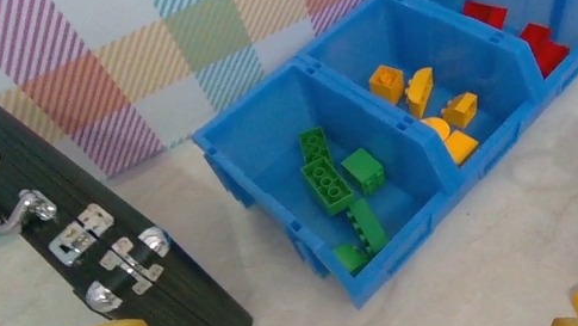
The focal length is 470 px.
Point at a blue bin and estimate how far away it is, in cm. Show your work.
Location: (410, 28)
Endpoints: (346, 17), (493, 165)
Size in the image = √((493 − 346)² + (165 − 17)²) = 209 px
Physical size ≈ 24.6 cm
Distance = focal length × physical size / size in the image = 470 × 24.6 / 209 = 55.3 cm
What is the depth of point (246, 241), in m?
0.547
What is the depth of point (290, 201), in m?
0.563
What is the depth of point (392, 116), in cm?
46.9
